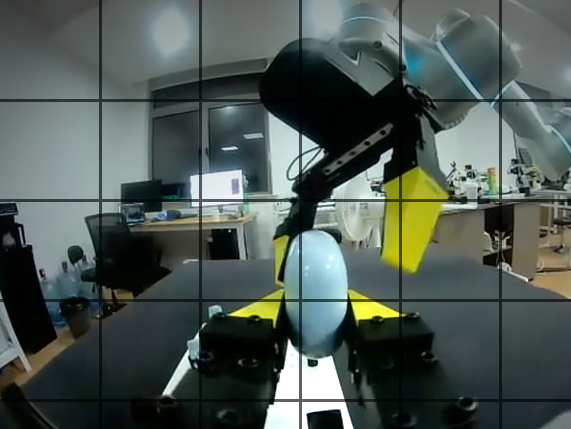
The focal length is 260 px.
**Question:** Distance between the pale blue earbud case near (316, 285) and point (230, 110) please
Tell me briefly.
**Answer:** About 3.09 metres.

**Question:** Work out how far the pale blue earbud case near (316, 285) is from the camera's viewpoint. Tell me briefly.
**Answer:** Around 0.09 metres.

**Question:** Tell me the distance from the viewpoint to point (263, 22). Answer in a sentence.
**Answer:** The camera is 1.92 metres from point (263, 22).

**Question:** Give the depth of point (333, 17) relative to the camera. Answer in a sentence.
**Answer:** I'd estimate 1.85 metres.

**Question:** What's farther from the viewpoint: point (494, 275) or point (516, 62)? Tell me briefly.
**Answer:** Looks like point (494, 275).

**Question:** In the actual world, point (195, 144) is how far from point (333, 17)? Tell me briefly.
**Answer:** About 2.07 metres.

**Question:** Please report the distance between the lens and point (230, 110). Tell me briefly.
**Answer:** Maybe 2.84 metres.

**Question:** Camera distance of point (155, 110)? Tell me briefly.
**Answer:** Looks like 2.89 metres.

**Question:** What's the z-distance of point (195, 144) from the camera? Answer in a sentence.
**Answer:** Point (195, 144) sits about 2.90 metres away.

